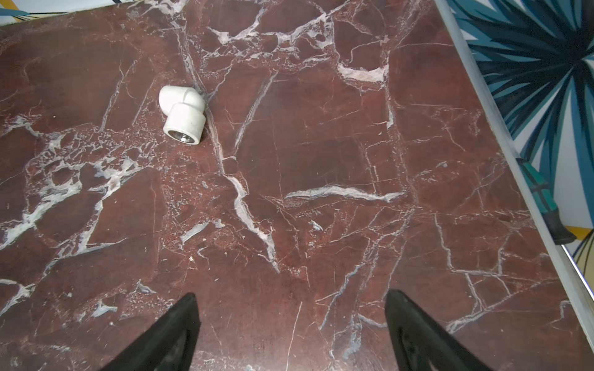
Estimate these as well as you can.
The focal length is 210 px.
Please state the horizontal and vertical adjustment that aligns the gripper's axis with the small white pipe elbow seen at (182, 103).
left by 0.124 metres, up by 0.058 metres
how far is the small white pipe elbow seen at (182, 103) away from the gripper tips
0.226 metres
